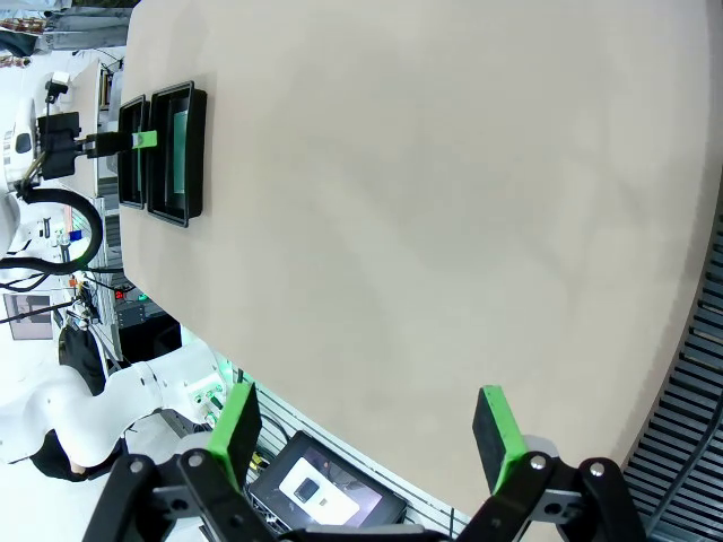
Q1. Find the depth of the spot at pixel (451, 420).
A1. 315 mm

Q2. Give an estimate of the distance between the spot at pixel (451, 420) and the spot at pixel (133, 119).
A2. 711 mm

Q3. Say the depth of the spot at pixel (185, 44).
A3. 473 mm

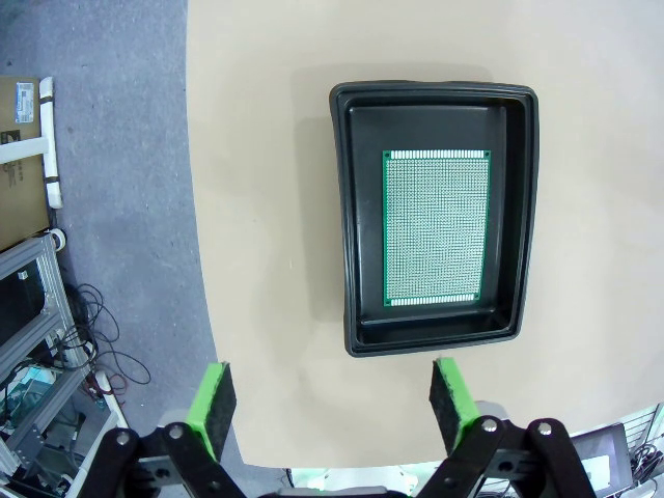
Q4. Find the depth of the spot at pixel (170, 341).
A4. 1360 mm

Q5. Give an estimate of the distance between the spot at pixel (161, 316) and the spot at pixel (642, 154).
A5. 1466 mm

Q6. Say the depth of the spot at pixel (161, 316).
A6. 1321 mm

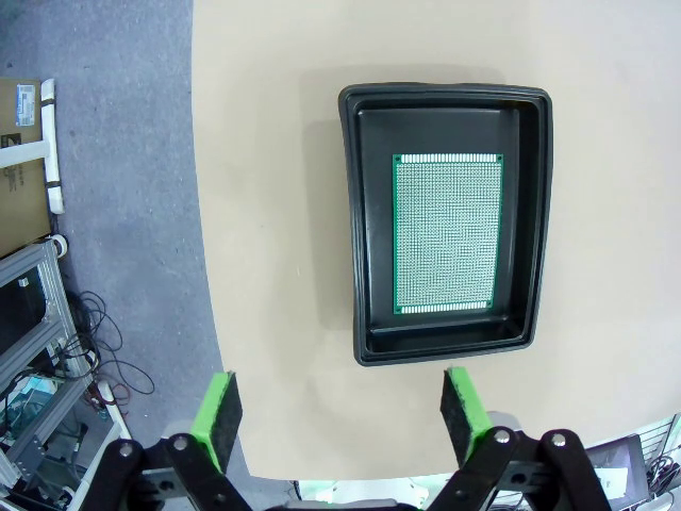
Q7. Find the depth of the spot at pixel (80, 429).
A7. 1528 mm

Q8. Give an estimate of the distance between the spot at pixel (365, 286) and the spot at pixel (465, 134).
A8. 125 mm

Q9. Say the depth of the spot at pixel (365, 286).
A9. 259 mm

